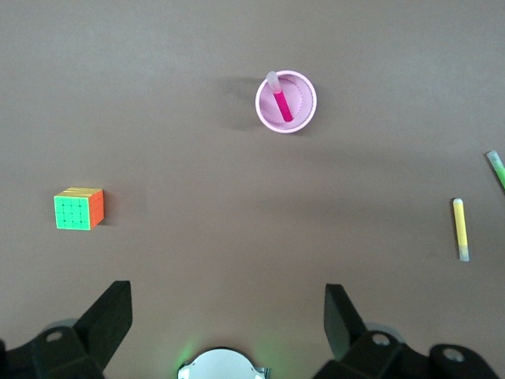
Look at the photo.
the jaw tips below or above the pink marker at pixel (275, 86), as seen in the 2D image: Below.
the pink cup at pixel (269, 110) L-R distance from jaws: 4.6 centimetres to the right.
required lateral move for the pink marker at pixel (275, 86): Right.
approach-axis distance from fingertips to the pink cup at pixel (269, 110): 42.1 centimetres.
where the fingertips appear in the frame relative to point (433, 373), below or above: Above.
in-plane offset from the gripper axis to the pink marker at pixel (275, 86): 4.8 centimetres to the right and 16.7 centimetres up.
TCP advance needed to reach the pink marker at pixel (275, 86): 32.4 centimetres.
